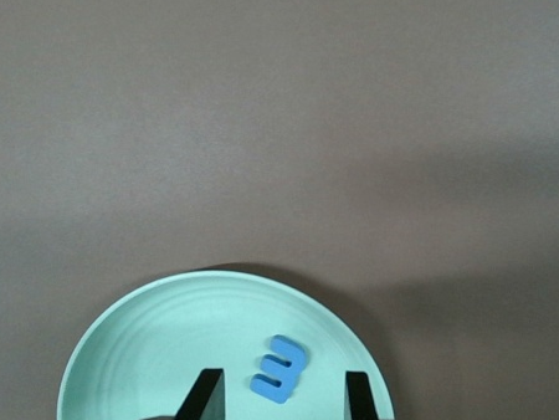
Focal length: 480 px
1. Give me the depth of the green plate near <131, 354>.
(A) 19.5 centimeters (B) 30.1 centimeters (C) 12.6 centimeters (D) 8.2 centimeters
B
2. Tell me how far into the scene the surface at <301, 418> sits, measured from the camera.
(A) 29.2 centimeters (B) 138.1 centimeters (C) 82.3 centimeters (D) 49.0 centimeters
A
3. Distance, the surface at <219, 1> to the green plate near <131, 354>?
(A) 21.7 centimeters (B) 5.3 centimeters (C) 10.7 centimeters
A
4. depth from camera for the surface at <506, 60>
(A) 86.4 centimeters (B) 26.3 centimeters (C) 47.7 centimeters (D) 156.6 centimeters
B
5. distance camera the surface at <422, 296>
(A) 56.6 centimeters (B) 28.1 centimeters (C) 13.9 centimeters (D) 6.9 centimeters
B
